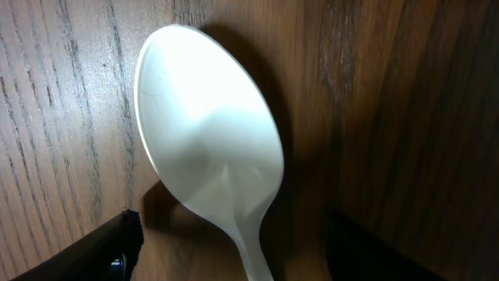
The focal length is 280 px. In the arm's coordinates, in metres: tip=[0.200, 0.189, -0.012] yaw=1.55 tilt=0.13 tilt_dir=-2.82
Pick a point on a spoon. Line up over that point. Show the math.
Spoon: at (209, 132)
Where the gripper would land: (228, 226)
Offset right in the picture ≈ -0.007 m
Offset up in the picture ≈ 0.034 m
Picture right, in the arm's axes = (cos(yaw), sin(yaw)) = (cos(1.55), sin(1.55)) = (0.021, 1.000)
Picture up, in the arm's axes = (-sin(yaw), cos(yaw)) = (-1.000, 0.021)
Move = offset right × picture right + offset up × picture up = -0.007 × (0.021, 1.000) + 0.034 × (-1.000, 0.021) = (-0.034, -0.006) m
Target = tip + move = (0.200, 0.189) + (-0.034, -0.006) = (0.166, 0.183) m
Distance to move = √((-0.034)² + (-0.006)²) = 0.035 m
Lined up before the move (within 0.02 m)? 0.035 ≥ 0.02, so no
